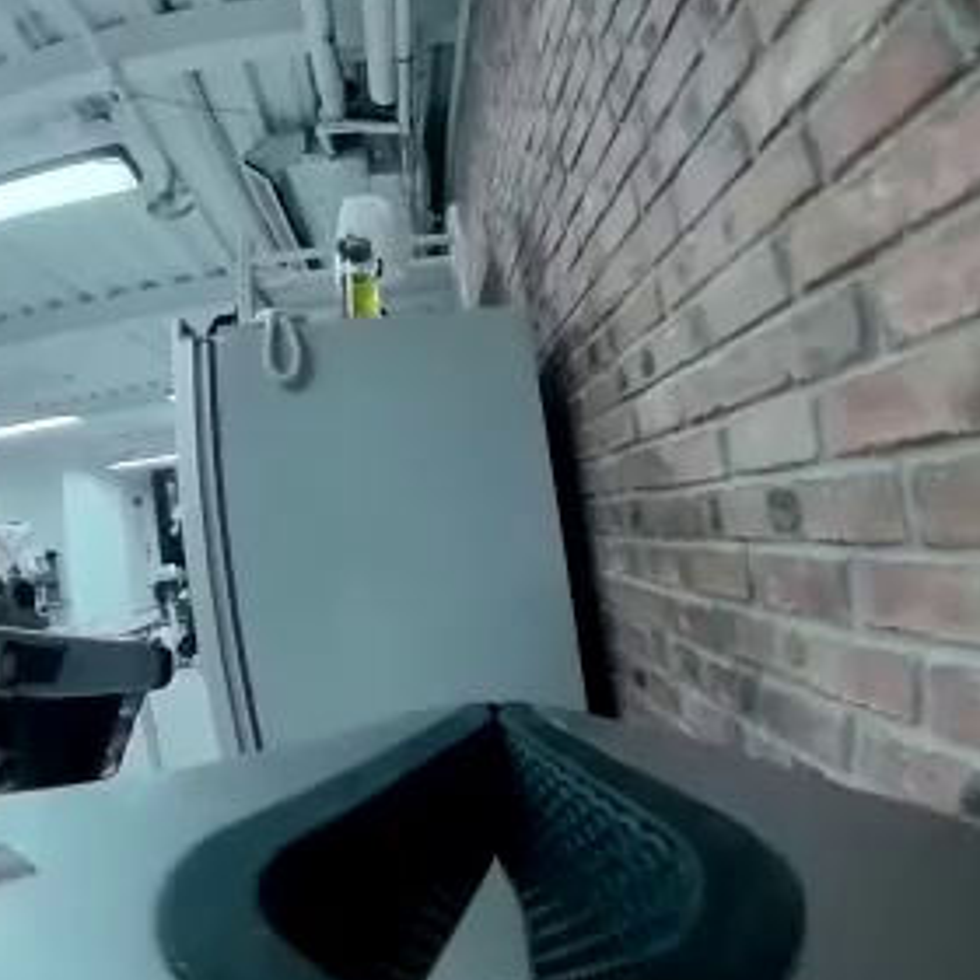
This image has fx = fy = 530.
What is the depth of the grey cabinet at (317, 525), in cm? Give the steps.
Actual span ≈ 55.4 cm
Endpoints: (182, 543), (553, 495)
Span in the image = √((553 − 182)² + (543 − 495)²) = 374 px
Depth = focal length × actual span ÷ span in the image = 530 × 55.4 ÷ 374 = 78.5 cm
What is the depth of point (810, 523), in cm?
36.2
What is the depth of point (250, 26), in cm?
132.2
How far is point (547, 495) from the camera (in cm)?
80.4
